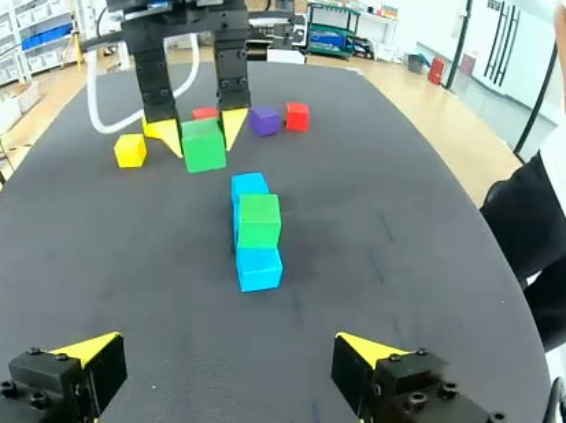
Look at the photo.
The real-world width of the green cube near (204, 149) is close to 0.030 m.
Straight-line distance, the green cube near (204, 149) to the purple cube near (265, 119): 0.188 m.
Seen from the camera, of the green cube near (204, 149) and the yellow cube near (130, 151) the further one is the yellow cube.
